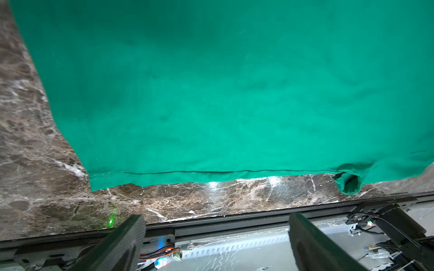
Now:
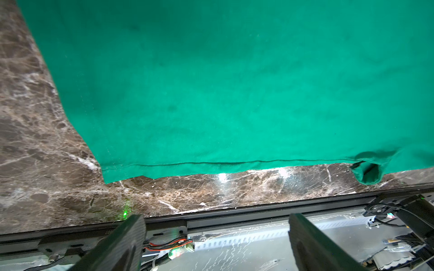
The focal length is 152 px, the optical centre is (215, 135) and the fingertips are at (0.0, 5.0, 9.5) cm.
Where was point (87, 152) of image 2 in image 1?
[75, 159]
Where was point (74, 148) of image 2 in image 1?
[61, 155]
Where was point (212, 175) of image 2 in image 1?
[202, 183]
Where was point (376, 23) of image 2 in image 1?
[353, 50]
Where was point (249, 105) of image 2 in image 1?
[238, 118]
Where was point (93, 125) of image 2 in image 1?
[83, 133]
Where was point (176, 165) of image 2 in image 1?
[166, 173]
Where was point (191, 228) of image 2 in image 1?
[179, 236]
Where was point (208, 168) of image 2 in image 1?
[197, 177]
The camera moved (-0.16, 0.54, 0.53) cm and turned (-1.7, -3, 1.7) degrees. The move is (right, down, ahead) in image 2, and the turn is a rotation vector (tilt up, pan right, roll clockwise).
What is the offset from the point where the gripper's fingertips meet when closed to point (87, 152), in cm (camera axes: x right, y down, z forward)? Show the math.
Same point in image 1: (75, 159)
Lens distortion: small
Without the rotation = (75, 159) rotated by (1.7, 3, -1.7) degrees = (90, 157)
Disparity in y = 157 - 152 = 5 px, too small to triangulate
Estimated depth: about 15.2 cm
Right of the camera = (x - centre x) * depth / focal length = (87 - 215) * 15.2 / 152 = -12.8 cm
Down from the camera = (y - centre y) * depth / focal length = (152 - 135) * 15.2 / 152 = 1.7 cm
Offset = (right, down, depth) - fingertips = (-12.8, 1.7, 15.2) - (0.0, 5.0, 9.5) = (-12.8, -3.3, 5.7) cm
Between the fingers? no
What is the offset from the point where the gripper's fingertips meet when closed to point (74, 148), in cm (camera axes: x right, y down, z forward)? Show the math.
Same point in image 1: (61, 155)
Lens distortion: small
Without the rotation = (61, 155) rotated by (1.7, 3, -1.7) degrees = (77, 154)
Disparity in y = 154 - 148 = 6 px, too small to triangulate
Estimated depth: about 14.7 cm
Right of the camera = (x - centre x) * depth / focal length = (74 - 215) * 14.7 / 152 = -13.6 cm
Down from the camera = (y - centre y) * depth / focal length = (148 - 135) * 14.7 / 152 = 1.3 cm
Offset = (right, down, depth) - fingertips = (-13.6, 1.3, 14.7) - (0.0, 5.0, 9.5) = (-13.6, -3.7, 5.2) cm
Between the fingers? no
